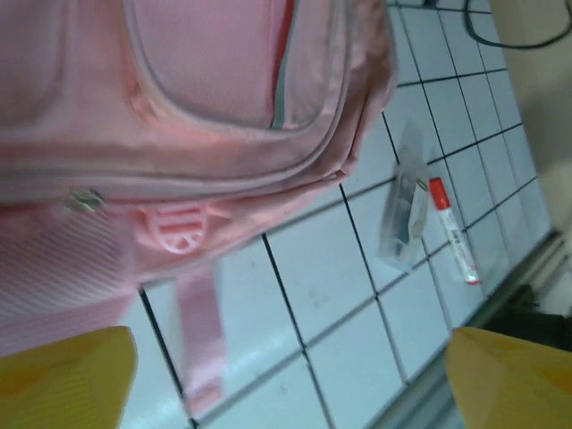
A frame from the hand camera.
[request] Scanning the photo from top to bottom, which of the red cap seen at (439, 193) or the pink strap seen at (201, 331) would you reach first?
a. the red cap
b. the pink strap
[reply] a
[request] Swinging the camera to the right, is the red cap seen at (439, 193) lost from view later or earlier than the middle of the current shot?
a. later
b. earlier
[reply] a
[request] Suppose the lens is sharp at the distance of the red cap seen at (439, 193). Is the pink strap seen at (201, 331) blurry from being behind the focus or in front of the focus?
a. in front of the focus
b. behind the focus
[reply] a
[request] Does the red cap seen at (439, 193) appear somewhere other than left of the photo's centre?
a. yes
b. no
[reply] a
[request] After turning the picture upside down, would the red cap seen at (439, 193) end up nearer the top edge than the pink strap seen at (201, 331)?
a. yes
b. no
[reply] b
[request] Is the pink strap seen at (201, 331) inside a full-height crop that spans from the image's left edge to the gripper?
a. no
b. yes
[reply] b
